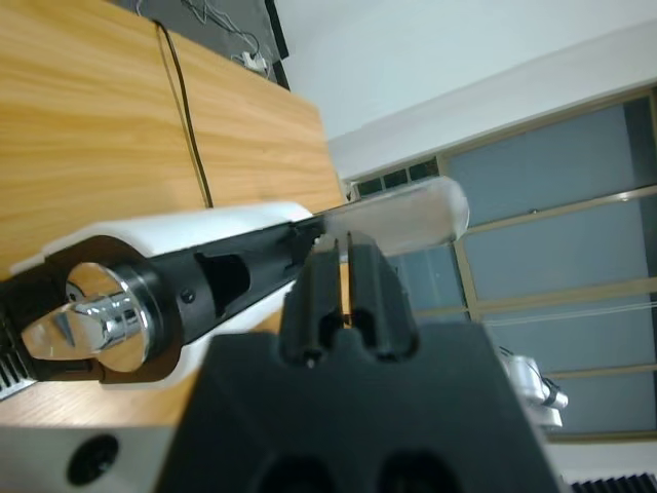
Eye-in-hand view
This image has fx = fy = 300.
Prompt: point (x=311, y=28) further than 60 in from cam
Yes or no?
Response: yes

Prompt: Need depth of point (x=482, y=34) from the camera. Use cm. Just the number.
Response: 195.7

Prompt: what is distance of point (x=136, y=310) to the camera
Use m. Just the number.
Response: 0.163

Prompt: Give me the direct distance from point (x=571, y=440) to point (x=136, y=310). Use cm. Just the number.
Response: 338.5

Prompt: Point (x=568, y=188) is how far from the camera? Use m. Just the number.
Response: 2.125

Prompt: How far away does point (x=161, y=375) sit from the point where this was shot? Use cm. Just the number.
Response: 18.1

